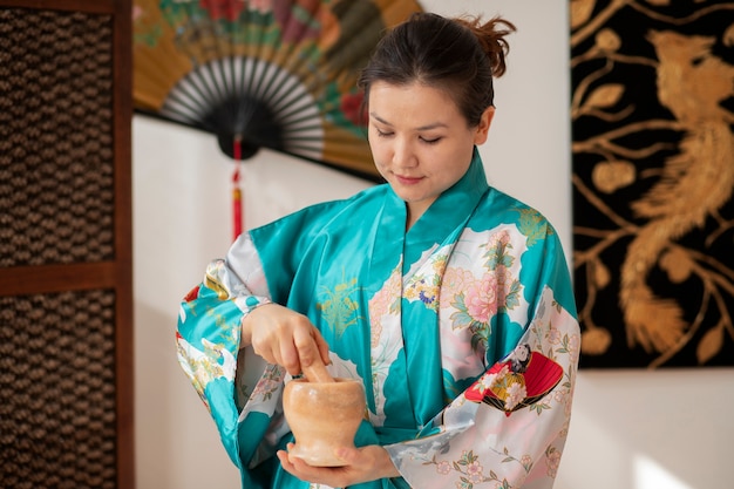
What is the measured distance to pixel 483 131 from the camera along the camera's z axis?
4.28 feet

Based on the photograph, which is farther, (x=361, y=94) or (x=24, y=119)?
(x=361, y=94)

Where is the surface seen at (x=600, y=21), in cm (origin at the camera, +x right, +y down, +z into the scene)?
(81, -77, 304)

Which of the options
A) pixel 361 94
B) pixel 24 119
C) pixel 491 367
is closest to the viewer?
pixel 491 367

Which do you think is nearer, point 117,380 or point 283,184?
point 117,380

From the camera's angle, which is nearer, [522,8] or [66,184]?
[66,184]

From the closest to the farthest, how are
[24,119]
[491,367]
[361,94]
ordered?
[491,367] → [24,119] → [361,94]

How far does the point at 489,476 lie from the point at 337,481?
0.23 meters

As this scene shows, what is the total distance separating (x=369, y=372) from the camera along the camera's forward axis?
1327mm

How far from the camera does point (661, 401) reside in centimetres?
314

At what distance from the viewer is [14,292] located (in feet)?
7.32

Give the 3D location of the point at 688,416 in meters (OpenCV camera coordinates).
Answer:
(1.14, 0.61, 3.14)

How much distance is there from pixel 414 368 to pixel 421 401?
5 cm

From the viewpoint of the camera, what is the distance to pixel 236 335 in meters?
1.29

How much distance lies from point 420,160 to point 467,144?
80 mm

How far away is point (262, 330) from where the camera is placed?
3.95 feet

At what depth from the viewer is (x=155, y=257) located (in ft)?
9.75

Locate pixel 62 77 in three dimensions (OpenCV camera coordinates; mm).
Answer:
(-789, -432, 2289)

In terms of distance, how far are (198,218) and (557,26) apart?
4.60 feet

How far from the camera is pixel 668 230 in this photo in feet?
10.1

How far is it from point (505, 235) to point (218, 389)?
0.49 meters

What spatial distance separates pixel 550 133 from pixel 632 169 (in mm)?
311

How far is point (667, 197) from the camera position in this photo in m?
3.08
